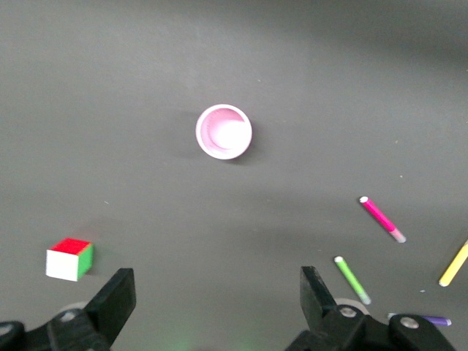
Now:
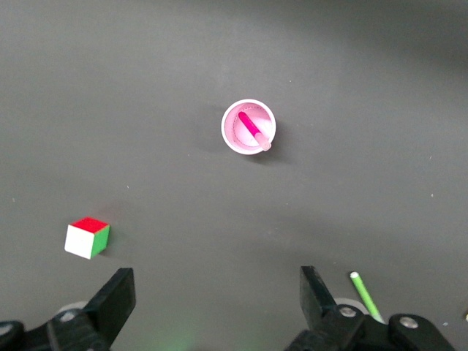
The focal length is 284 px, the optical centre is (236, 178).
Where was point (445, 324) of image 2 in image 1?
[422, 291]
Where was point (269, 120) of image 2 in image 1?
[243, 122]
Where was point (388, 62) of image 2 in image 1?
[350, 55]
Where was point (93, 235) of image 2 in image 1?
[77, 256]
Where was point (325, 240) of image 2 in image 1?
[308, 231]
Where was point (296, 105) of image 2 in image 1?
[267, 104]
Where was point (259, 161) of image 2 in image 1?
[237, 162]
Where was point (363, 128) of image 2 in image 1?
[333, 120]
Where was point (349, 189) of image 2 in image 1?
[326, 180]
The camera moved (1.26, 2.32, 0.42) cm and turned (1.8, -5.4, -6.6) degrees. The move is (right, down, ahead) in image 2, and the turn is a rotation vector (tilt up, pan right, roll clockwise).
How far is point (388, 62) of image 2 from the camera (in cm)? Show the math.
Match in image 1: (350, 55)
Lens distortion: small
Without the rotation = (350, 55) rotated by (-1.8, 5.4, 6.6) degrees = (394, 76)
Shift in y = 76 - 62 = 14 px
Pixels from centre = 76 - 178 = -102 px
Depth = (focal length × move down - pixels from centre × move ahead) / shift = (284 × 2.32 - (-102) × 0.42) / 14 = (658.88 - (-42.84)) / 14 = 701.72 / 14 = 50.1 cm
